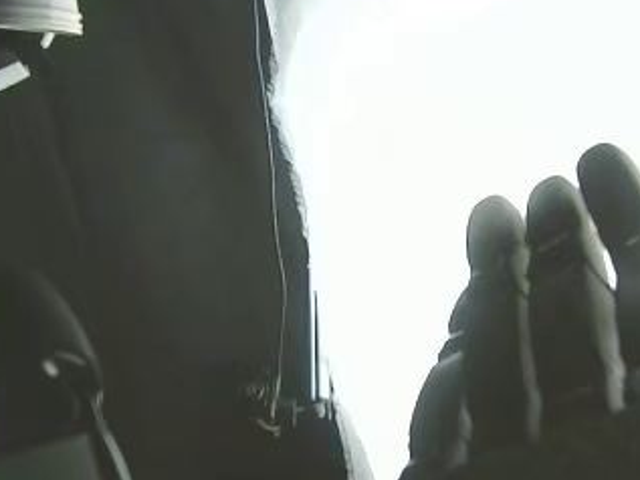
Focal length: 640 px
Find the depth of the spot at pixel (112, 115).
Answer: Estimated at 46.4 centimeters.
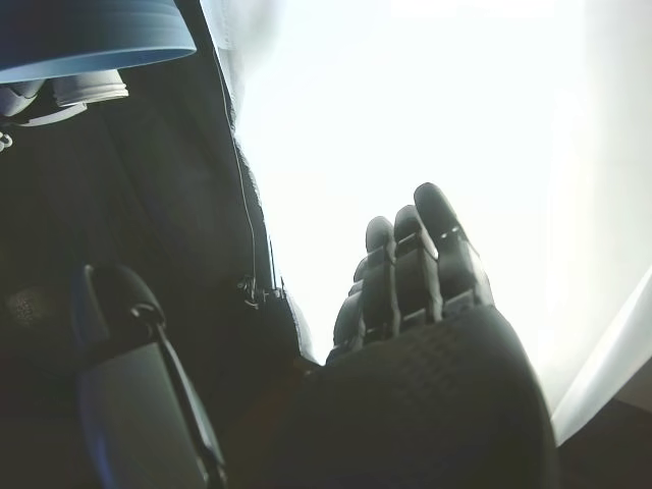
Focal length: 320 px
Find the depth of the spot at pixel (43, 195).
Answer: Estimated at 35.7 centimeters.
